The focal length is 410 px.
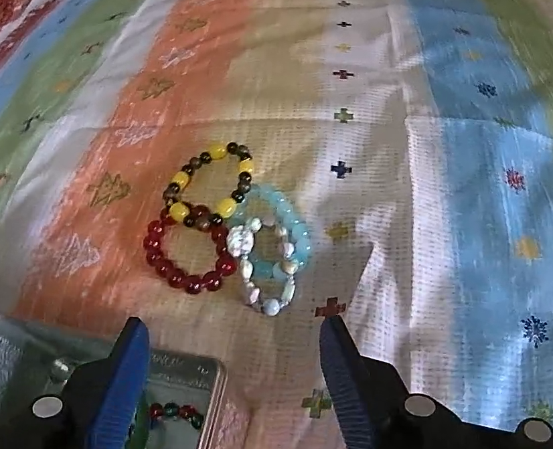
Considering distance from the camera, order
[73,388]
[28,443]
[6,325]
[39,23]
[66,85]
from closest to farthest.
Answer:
[28,443] < [73,388] < [6,325] < [66,85] < [39,23]

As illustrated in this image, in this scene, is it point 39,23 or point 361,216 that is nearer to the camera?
point 361,216

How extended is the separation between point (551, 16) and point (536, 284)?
17.99 inches

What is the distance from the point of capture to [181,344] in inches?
9.45

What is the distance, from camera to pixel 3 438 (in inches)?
2.30

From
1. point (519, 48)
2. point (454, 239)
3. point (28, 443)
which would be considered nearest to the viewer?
point (28, 443)

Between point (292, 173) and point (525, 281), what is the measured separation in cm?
18.7

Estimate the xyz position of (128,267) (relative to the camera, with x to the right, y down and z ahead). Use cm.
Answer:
(-10.5, 3.0, 27.9)

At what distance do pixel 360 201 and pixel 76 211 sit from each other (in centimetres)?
22.6

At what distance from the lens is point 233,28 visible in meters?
0.45

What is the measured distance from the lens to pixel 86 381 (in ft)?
0.27

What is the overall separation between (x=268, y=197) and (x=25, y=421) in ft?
0.80

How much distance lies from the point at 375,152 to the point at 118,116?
253 mm

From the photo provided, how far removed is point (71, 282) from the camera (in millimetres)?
272

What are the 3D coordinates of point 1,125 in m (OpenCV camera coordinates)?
(-0.329, -0.122, 0.406)

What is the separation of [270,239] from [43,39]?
0.54m

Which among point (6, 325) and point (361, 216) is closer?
point (6, 325)

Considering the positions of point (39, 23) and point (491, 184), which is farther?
point (39, 23)

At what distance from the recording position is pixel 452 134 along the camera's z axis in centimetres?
30.8

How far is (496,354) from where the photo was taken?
21.4cm

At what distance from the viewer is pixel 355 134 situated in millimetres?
325

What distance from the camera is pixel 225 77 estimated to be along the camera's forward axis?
1.295ft

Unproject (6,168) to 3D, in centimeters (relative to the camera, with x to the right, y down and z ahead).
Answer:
(-27.6, -5.9, 35.5)
